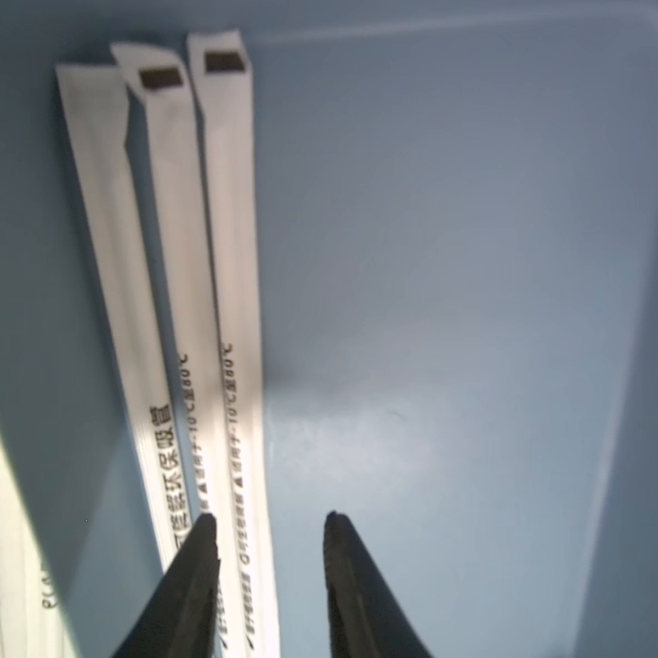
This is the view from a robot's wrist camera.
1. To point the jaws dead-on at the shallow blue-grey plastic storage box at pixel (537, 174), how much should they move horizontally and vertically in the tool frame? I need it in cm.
right: 7.3 and up: 7.6
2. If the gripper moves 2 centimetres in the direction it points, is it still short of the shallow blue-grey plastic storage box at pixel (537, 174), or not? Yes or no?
Yes.
